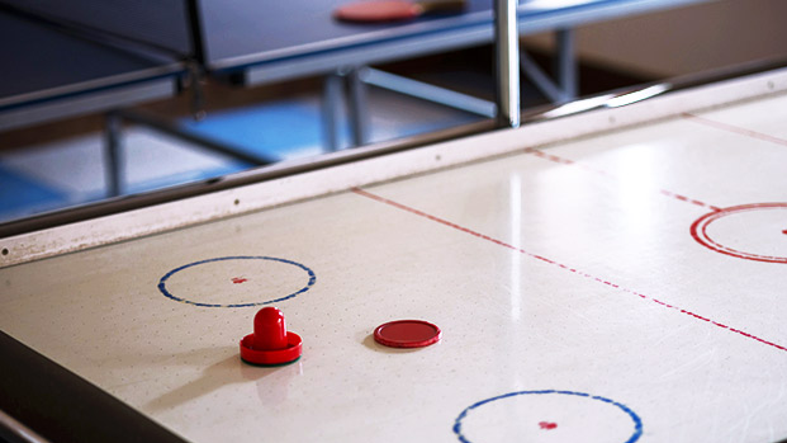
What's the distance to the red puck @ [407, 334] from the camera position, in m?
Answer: The depth is 2.246 metres.
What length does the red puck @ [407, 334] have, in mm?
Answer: Maybe 80 millimetres.
